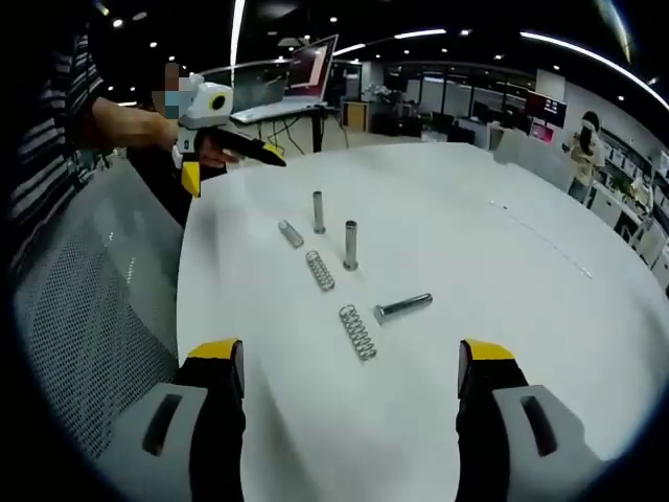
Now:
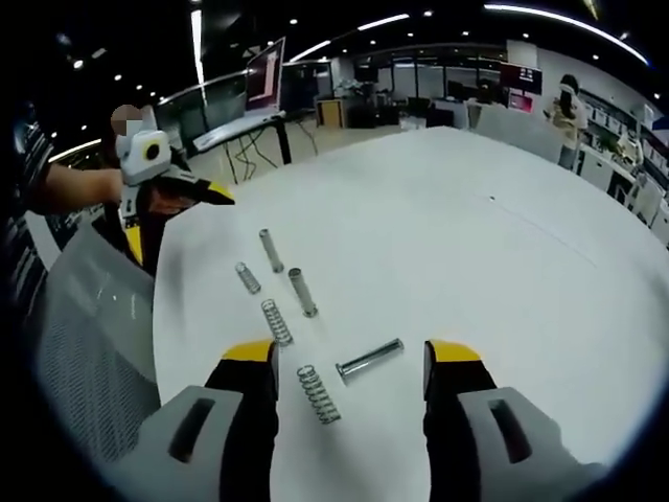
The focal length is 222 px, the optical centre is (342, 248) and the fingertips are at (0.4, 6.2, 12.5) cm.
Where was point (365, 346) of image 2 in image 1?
[400, 296]
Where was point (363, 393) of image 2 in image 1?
[398, 335]
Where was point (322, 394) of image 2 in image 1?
[362, 332]
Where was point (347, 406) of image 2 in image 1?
[382, 344]
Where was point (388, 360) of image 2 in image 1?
[420, 309]
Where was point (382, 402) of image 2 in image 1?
[414, 343]
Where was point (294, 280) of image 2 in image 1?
[349, 230]
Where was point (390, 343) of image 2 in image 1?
[422, 297]
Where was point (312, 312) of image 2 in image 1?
[352, 266]
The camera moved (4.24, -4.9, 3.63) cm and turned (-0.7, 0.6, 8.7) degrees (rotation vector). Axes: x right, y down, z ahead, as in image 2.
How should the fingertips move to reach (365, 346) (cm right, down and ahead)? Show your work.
In image 1: (400, 296)
Lens distortion: too large to triangulate
Depth by eye ≈ 18.2 cm
Right of the camera ≈ 2.0 cm
Down from the camera ≈ 8.7 cm
Offset = (right, down, depth) − fingertips = (2.0, 8.7, 18.2) − (0.4, 6.2, 12.5) = (1.6, 2.5, 5.7) cm
Between the fingers? no
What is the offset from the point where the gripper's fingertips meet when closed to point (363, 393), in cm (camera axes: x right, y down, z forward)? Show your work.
In image 1: (398, 335)
Lens distortion: too large to triangulate
Depth by eye ≈ 14.9 cm
Right of the camera ≈ 1.6 cm
Down from the camera ≈ 11.6 cm
Offset = (right, down, depth) − fingertips = (1.6, 11.6, 14.9) − (0.4, 6.2, 12.5) = (1.2, 5.4, 2.4) cm
Between the fingers? no
